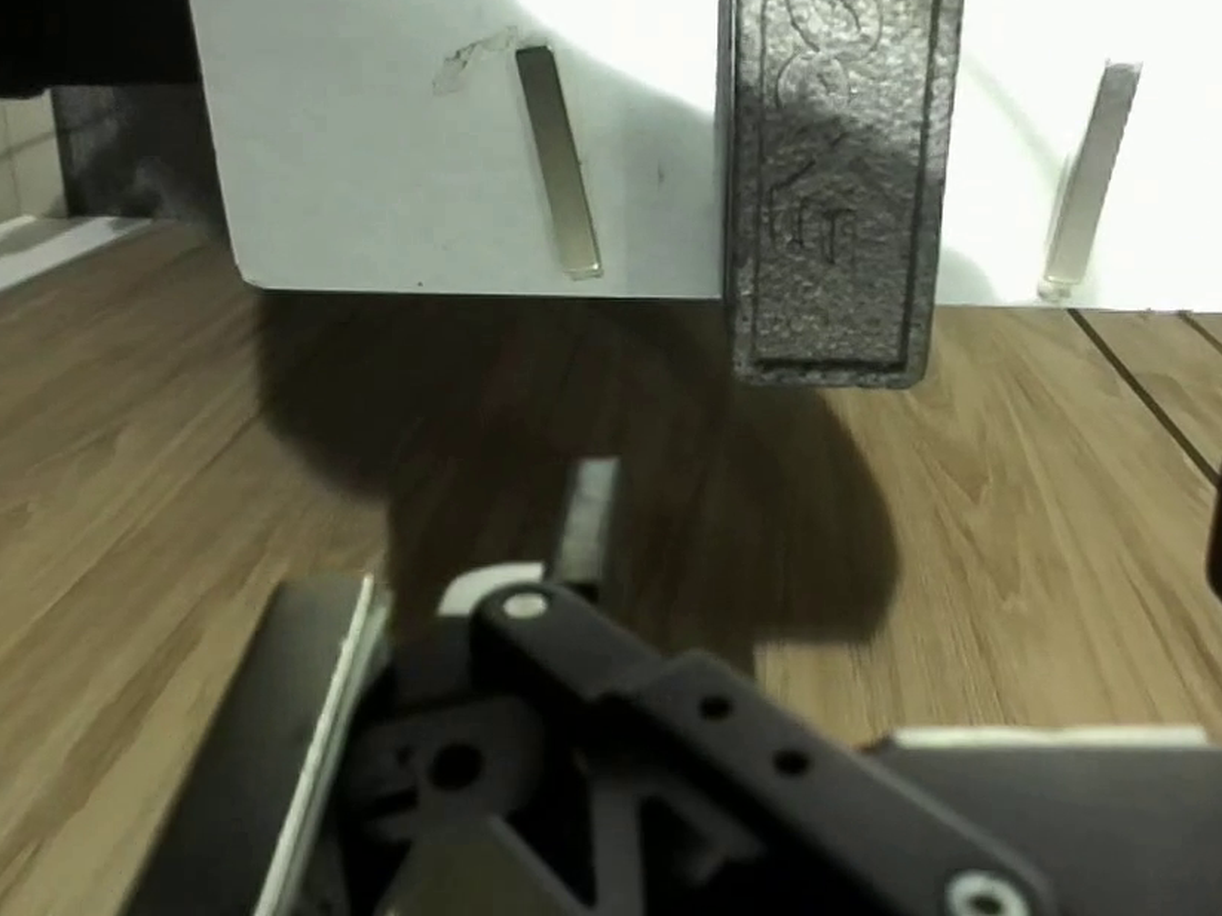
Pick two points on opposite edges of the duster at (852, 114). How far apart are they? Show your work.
True size ≈ 5.1 cm
Edge pixels: (721, 109), (950, 119)
Apparent size = sqrt((950 - 721)^2 + (119 - 109)^2) = 229 px
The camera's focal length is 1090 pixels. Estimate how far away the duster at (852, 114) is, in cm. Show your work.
Depth = focal length * true size / apparent size = 1090 * 5.1 / 229 = 24.3 cm
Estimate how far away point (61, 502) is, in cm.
58.0
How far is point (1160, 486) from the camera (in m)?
0.67
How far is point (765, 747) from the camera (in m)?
0.09
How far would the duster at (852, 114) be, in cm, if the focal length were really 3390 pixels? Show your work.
Depth = focal length * true size / apparent size = 3390 * 5.1 / 229 = 75.5 cm
